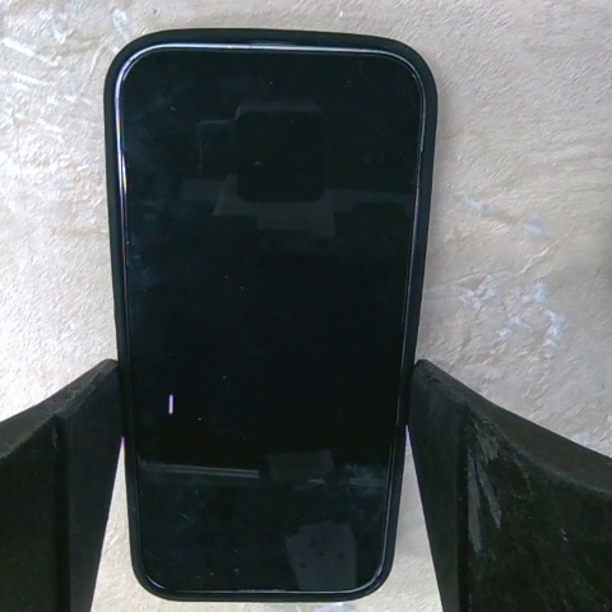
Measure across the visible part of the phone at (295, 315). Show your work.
Physical span ≈ 7.5 cm
Edge pixels: (116, 315), (417, 315)
Apparent span = 417 − 116 = 301 px
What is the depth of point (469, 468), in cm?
10.0
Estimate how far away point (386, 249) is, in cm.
13.5
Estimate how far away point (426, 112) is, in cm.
12.8
